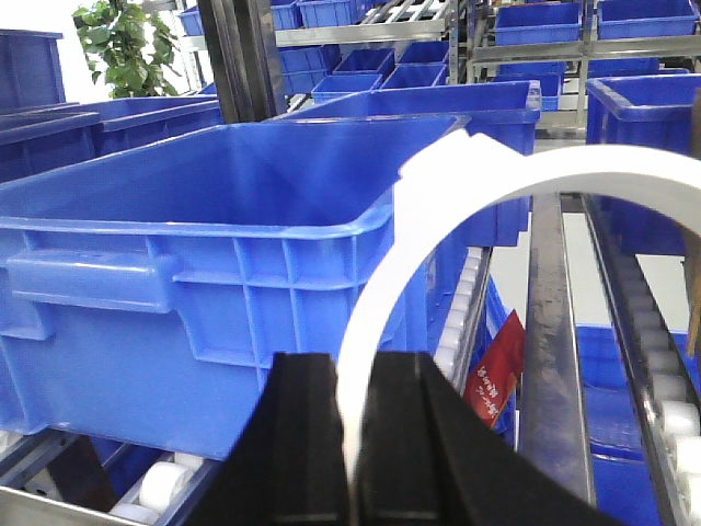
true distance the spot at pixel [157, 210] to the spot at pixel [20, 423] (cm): 25.2
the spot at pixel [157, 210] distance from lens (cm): 56.9
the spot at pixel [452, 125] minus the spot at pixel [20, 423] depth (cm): 18.3
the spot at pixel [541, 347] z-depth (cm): 42.2
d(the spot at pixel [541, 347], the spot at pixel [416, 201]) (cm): 34.9
